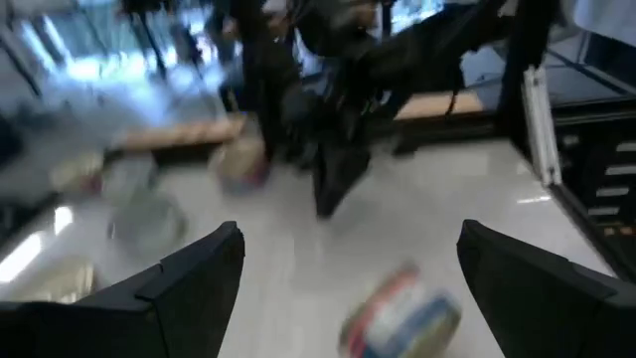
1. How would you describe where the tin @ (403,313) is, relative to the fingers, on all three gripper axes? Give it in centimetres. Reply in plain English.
4.2 centimeters to the right, 9.2 centimeters down and 6.6 centimeters forward from the fingertips.
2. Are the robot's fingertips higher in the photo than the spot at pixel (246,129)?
No.
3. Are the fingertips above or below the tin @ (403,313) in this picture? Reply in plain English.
The fingertips appear above the tin @ (403,313) in the picture.
